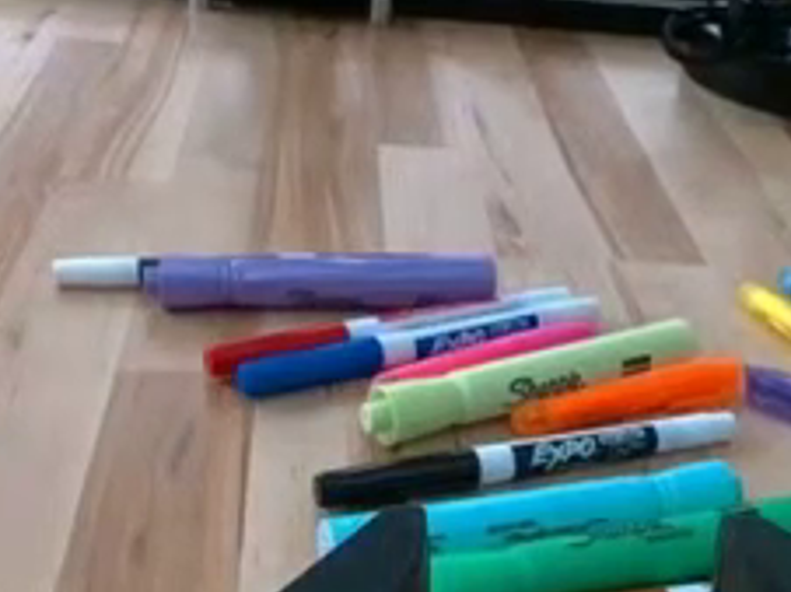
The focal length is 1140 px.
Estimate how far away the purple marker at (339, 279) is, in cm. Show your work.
Real size ~ 15.5 cm
Endpoints: (64, 284), (495, 277)
Apparent size = sqrt((495 - 64)**2 + (284 - 277)**2) = 431 px
Depth = focal length * real size / apparent size = 1140 * 15.5 / 431 = 41.0 cm
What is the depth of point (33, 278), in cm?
40.5
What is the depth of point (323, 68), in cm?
61.9
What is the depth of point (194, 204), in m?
0.468
